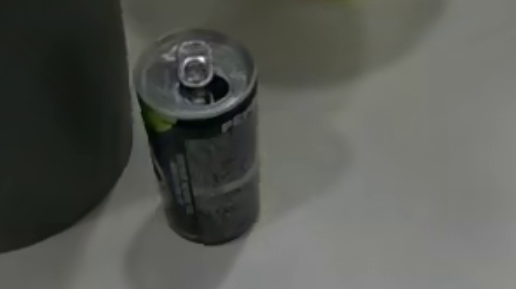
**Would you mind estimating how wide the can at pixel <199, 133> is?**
about 4.8 centimetres

